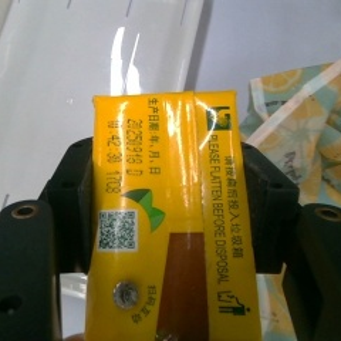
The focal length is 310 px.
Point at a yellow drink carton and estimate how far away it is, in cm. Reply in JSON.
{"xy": [168, 213], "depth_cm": 8.7}
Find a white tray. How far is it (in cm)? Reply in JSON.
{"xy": [14, 107], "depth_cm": 29.6}
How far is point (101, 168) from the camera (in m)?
0.093
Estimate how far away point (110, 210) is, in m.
0.089
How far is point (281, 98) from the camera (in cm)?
19.7
